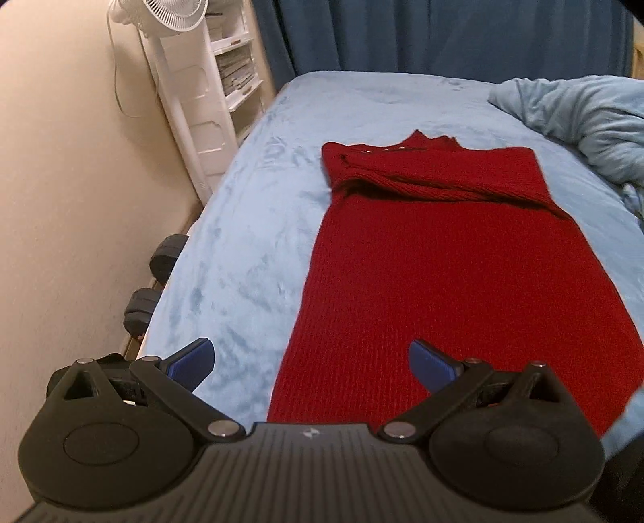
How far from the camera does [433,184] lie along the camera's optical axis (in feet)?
1.55

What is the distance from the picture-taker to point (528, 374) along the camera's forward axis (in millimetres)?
77

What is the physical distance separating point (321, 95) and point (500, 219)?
2.726 ft

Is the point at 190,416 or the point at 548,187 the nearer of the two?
the point at 190,416

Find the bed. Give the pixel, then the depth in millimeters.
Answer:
[249, 225], 485 millimeters

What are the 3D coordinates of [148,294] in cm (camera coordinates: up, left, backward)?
(-8.0, 47.6, -76.5)

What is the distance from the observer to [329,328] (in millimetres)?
322

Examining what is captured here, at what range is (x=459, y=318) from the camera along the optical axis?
0.32 m

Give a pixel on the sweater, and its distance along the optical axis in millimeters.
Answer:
[438,258], 385 millimeters

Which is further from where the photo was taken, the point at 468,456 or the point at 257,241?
the point at 257,241

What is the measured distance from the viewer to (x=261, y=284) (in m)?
0.39

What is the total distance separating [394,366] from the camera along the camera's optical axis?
0.939ft

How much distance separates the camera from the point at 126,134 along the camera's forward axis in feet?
2.53

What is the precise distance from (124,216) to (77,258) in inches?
9.43

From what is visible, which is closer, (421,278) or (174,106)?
(421,278)

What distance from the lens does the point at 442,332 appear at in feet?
1.02

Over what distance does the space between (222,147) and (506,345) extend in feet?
3.70

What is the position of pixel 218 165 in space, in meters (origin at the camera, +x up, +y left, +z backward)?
(0.415, 0.392, -1.137)

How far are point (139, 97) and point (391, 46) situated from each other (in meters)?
1.09
